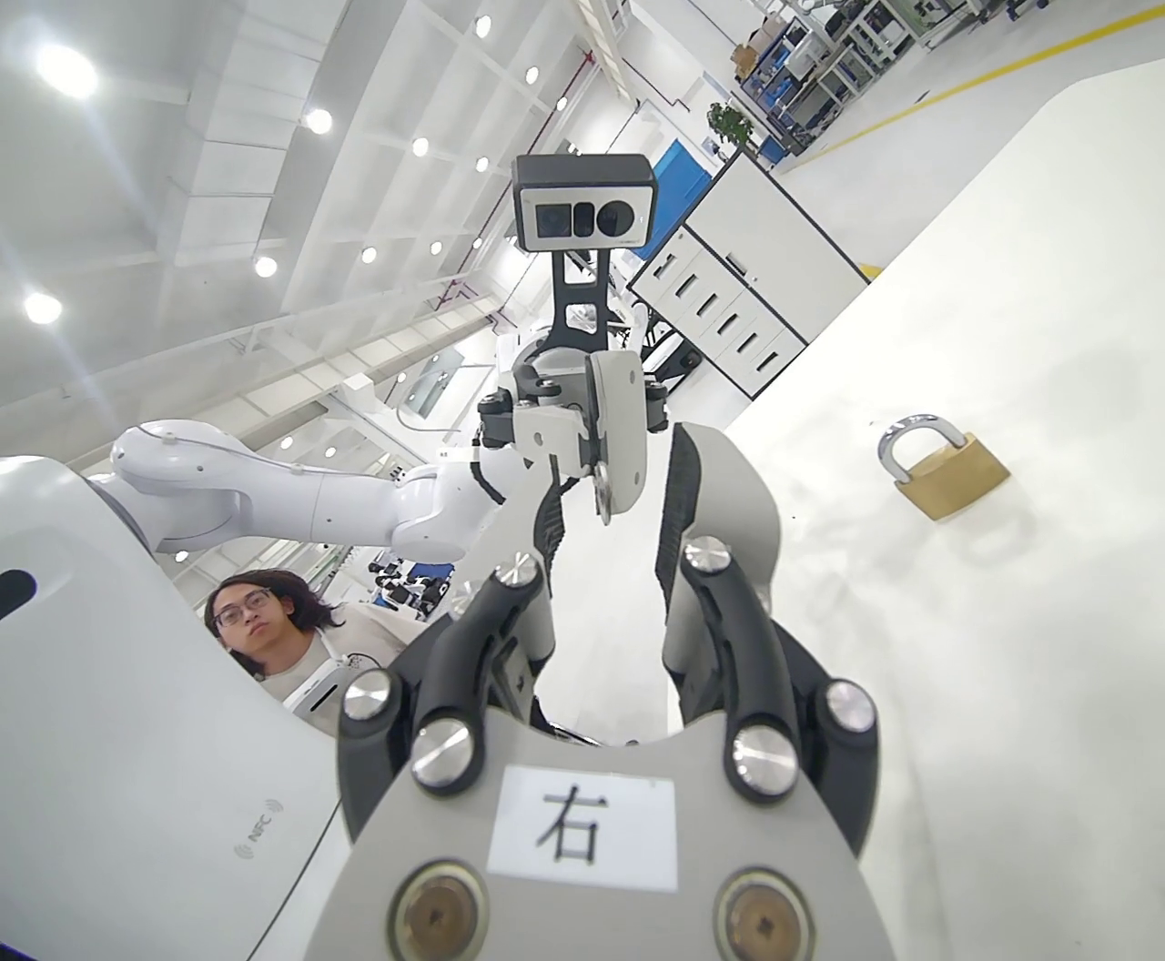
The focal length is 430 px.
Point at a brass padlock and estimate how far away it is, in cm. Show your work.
Position in the image: (960, 471)
Edges: (897, 421), (974, 501)
Size in pixels = √((974 − 897)² + (501 − 421)²) = 111 px
True size ≈ 5.8 cm
Depth = focal length × true size ÷ size in pixels = 430 × 5.8 ÷ 111 = 22.5 cm
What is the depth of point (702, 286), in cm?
206.6
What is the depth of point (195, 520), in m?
0.497
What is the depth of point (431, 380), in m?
5.931
